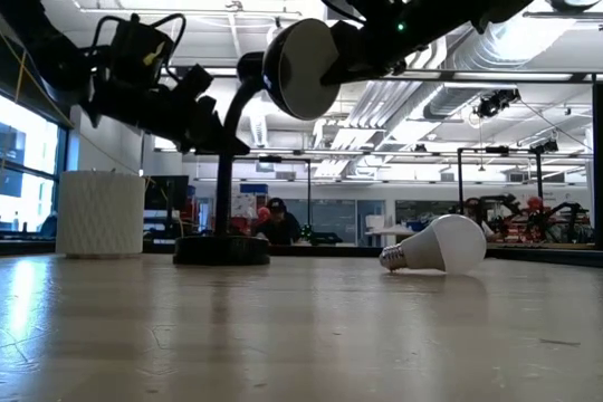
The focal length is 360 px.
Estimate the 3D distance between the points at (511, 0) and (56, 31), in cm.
52.9
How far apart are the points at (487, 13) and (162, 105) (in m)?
0.398
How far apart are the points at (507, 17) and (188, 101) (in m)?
0.408
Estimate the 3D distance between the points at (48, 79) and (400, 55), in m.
0.427
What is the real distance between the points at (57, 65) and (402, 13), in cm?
41.2
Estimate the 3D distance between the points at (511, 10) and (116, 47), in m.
0.489
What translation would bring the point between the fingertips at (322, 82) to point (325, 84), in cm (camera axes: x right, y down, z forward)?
0.4, 0.6, -0.9
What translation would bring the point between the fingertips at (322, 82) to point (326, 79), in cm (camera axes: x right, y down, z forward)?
0.5, 0.1, -1.3
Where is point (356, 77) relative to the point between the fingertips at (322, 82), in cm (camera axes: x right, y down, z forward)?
3.7, 1.6, -6.7
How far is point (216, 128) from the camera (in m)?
0.506
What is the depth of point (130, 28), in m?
0.486
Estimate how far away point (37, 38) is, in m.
0.433
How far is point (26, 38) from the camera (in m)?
0.432
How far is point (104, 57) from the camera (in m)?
0.449
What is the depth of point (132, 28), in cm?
48.3
